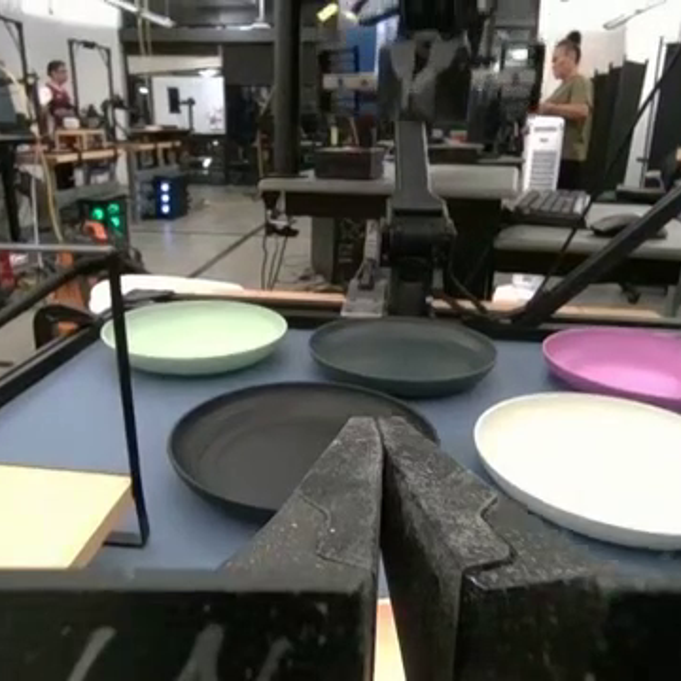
Query: Which way should the camera pan to push the white plate at 615,466 out of the frame as quickly as possible: right or left?
Result: left
Query: Suppose the left side of the image were blacked out. Would the white plate at 615,466 be hidden?
Result: no
